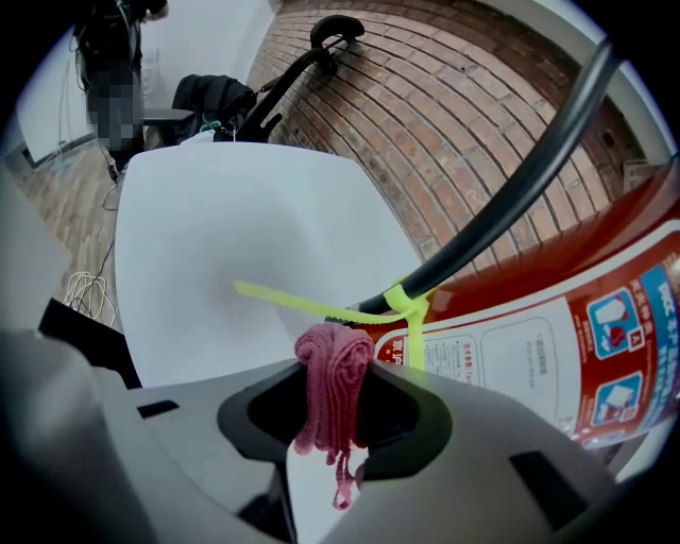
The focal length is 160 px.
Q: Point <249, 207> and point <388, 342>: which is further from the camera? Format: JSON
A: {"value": "point <249, 207>"}
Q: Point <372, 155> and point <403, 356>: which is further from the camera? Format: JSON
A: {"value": "point <372, 155>"}
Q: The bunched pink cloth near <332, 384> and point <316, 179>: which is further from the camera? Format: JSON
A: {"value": "point <316, 179>"}
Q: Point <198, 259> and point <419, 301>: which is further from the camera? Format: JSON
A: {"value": "point <198, 259>"}
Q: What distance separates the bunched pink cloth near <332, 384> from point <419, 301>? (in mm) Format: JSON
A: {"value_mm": 67}
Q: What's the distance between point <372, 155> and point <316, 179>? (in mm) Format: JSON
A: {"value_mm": 264}
